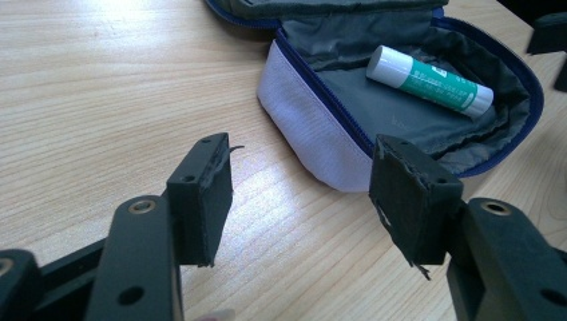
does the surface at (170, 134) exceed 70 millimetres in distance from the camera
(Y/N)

Y

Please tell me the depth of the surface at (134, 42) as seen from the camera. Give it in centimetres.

It's roughly 19.0 centimetres from the lens.

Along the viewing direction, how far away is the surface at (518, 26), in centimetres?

Close to 42.3 centimetres.

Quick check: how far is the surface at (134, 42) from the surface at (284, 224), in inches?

Estimated: 6.0 inches.

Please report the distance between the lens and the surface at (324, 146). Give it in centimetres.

Estimated at 15.5 centimetres.

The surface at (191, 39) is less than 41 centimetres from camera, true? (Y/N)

Y

